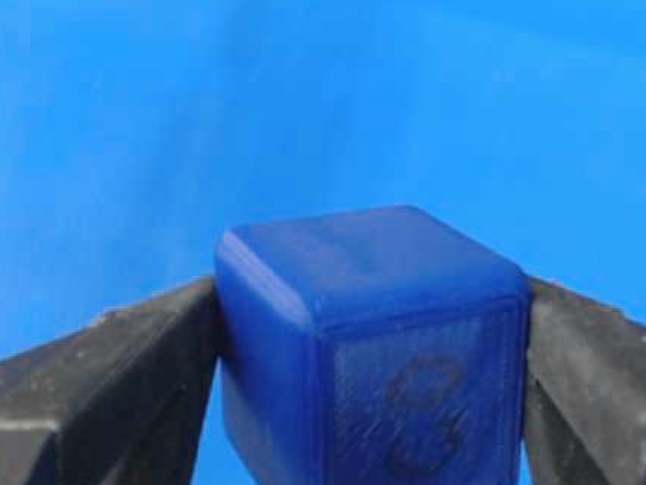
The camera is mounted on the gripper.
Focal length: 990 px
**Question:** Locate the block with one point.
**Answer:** (373, 373)

